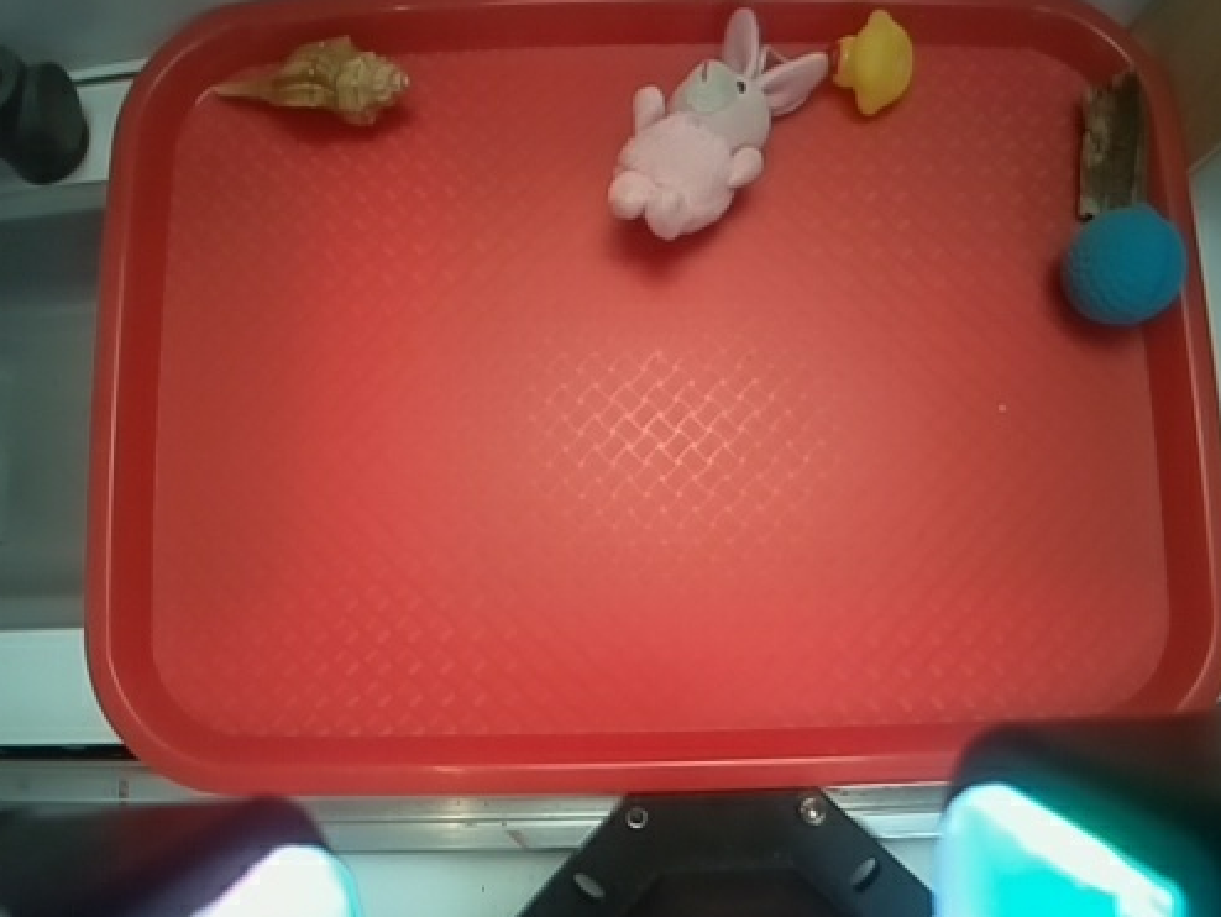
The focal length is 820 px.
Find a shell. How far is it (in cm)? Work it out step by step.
Pixel: (320, 75)
Opposite edges: (307, 110), (322, 40)
Size in the image = sqrt((322 - 307)**2 + (110 - 40)**2) = 72 px
Physical size ~ 2.6 cm
Distance from the camera = focal length * physical size / size in the image = 820 * 2.6 / 72 = 29.6 cm
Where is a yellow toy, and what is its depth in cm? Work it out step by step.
Pixel: (878, 60)
Opposite edges: (852, 35), (903, 96)
Size in the image = sqrt((903 - 852)**2 + (96 - 35)**2) = 80 px
Physical size ~ 3.0 cm
Distance from the camera = focal length * physical size / size in the image = 820 * 3.0 / 80 = 30.8 cm
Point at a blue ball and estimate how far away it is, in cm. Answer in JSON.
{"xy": [1125, 265], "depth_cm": 29.2}
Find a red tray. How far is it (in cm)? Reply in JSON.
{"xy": [648, 760], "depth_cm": 28.0}
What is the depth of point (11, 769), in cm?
29.3
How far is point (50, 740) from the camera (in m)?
0.29
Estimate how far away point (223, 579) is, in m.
0.30
